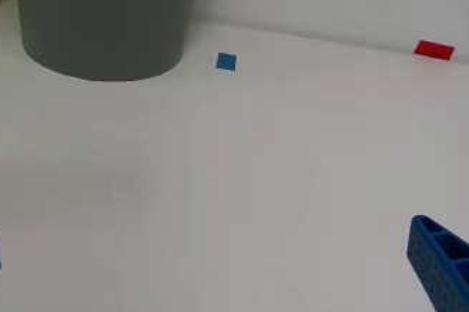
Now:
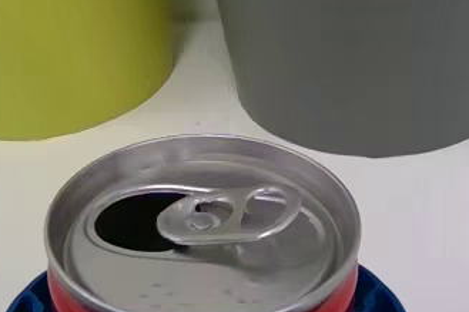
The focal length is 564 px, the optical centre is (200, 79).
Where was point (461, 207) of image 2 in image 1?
[117, 105]
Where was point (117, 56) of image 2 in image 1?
out of view
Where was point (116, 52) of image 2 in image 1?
out of view
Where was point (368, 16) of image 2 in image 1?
out of view
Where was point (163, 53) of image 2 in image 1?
out of view
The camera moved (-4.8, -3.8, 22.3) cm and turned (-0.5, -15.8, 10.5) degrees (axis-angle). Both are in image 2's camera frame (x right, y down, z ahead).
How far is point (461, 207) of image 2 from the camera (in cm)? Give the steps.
Match in image 1: (117, 105)
Lens distortion: small
Without the rotation = (117, 105) rotated by (0.5, 15.8, -10.5) degrees = (278, 100)
Shift in x = 278 - 461 = -183 px
Pixels from centre = 278 - 200 = 78 px
Depth = (focal length * move right - pixels from centre * move ahead) / shift = (564 * (-4.8) - 78 * 22.3) / (-183) = (-2707.2 - 1739.4) / (-183) = -4446.6 / (-183) = 24.3 cm
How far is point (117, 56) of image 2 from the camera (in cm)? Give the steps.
Match in image 1: out of view, so can't triangulate
Depth: about 33.5 cm
